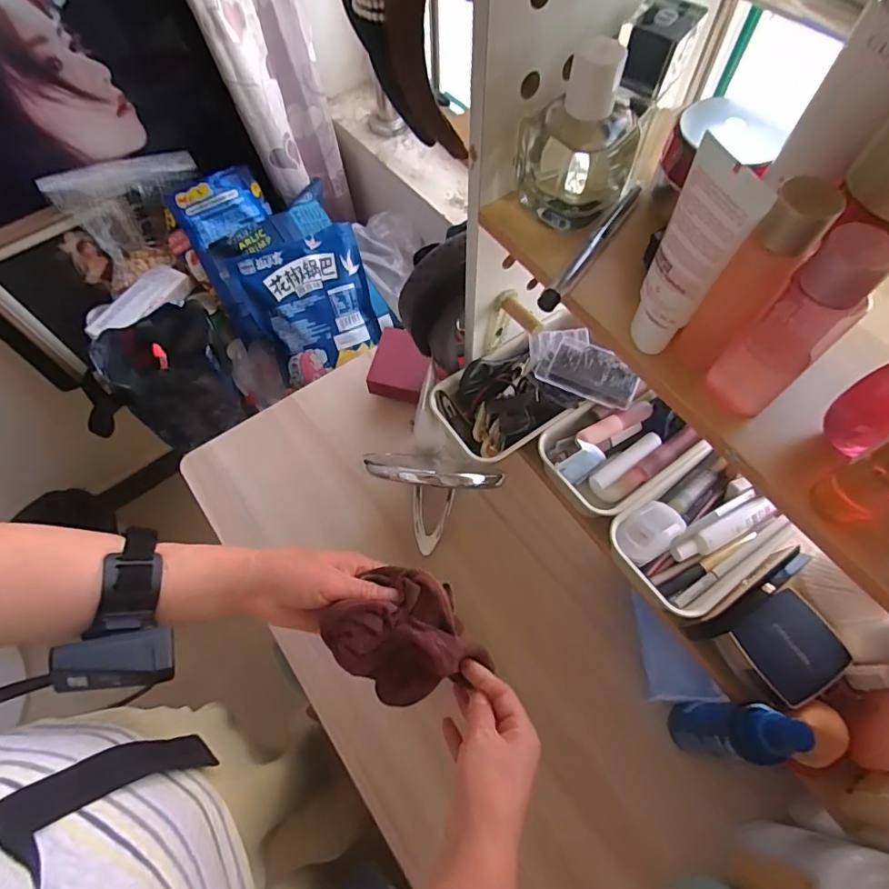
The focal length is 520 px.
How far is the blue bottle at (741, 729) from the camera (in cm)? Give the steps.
Opposite edges: (667, 728), (814, 738)
True span ≈ 11.5 cm
Span in pixels = √((814 − 667)² + (738 − 728)²) = 147 px
Distance from the camera = focal length × true span ÷ span in pixels = 520 × 11.5 ÷ 147 = 40.7 cm
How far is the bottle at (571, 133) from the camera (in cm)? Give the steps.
Opposite edges: (626, 50), (518, 195)
True span ≈ 11.2 cm
Span in pixels = √((626 − 518)² + (195 − 50)²) = 181 px
Distance from the camera = focal length × true span ÷ span in pixels = 520 × 11.2 ÷ 181 = 32.2 cm
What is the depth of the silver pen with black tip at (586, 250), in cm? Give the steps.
Opposite edges: (642, 189), (540, 309)
True span ≈ 10.2 cm
Span in pixels = √((642 − 540)² + (309 − 189)²) = 157 px
Distance from the camera = focal length × true span ÷ span in pixels = 520 × 10.2 ÷ 157 = 33.8 cm
